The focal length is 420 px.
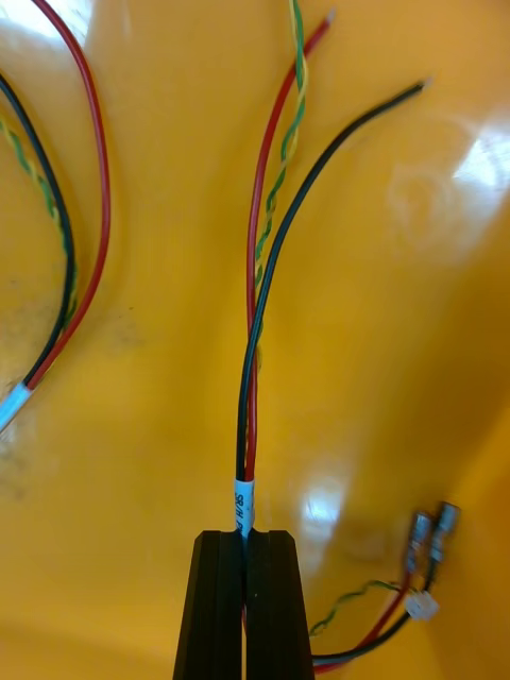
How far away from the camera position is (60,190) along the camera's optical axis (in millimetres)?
96

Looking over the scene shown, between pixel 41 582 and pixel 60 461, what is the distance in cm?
5.0

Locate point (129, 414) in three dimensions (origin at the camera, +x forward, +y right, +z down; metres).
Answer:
(0.117, -0.033, 0.021)

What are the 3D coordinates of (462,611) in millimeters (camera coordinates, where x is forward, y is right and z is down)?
(113, 59, 74)

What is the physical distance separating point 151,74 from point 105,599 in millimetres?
156

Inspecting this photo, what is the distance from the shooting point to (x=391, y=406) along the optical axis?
0.379 ft

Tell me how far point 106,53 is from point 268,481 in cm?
11.5

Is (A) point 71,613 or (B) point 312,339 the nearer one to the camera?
(B) point 312,339

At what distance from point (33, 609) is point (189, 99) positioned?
165 mm

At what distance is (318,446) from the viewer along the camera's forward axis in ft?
0.39

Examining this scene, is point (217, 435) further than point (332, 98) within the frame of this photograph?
Yes

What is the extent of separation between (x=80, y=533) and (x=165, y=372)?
63 millimetres

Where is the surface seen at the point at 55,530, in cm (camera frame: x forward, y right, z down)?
(13.1, -6.0, 6.0)

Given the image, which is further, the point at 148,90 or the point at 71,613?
the point at 71,613

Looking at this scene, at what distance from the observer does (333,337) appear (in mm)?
109

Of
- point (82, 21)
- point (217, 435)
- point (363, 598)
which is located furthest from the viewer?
point (363, 598)

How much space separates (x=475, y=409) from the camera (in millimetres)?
115

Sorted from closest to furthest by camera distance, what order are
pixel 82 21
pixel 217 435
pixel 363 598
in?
pixel 82 21 < pixel 217 435 < pixel 363 598

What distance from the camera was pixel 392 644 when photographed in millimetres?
134

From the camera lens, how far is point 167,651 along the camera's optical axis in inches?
5.85

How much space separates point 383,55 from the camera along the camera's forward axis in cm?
8.8

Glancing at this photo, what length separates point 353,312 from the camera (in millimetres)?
107

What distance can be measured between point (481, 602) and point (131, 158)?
5.55 inches
